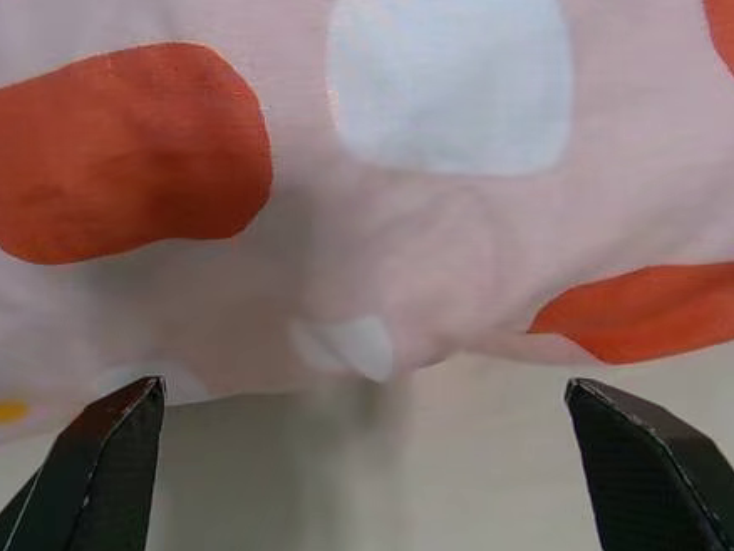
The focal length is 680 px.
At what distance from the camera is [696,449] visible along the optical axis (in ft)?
0.290

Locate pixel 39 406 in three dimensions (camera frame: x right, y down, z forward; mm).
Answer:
(-82, 33, 163)

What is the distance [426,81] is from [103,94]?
55 millimetres

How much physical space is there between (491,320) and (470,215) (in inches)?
1.23

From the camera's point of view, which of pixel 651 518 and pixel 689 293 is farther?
pixel 689 293

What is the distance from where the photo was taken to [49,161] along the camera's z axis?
116 mm

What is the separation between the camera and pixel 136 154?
0.116 m

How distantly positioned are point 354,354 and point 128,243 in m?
0.056

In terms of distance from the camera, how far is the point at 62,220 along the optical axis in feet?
0.400

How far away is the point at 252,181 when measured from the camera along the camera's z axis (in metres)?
0.126

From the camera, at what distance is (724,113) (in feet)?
0.450

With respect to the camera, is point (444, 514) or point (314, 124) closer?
point (314, 124)

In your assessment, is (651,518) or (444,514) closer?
(651,518)

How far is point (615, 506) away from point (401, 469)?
0.438 ft

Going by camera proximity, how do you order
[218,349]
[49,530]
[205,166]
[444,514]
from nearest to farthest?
[49,530]
[205,166]
[218,349]
[444,514]

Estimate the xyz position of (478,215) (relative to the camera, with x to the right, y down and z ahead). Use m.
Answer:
(0.021, -0.012, 0.134)

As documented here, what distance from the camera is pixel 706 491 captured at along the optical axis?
0.081 m

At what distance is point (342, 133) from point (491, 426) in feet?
0.443

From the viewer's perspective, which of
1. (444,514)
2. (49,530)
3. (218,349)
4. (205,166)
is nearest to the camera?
(49,530)

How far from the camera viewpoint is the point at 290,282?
0.141m

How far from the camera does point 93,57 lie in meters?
0.112

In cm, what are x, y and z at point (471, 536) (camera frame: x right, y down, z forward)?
(3.5, 8.7, 22.5)

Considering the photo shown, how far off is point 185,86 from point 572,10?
0.068 meters
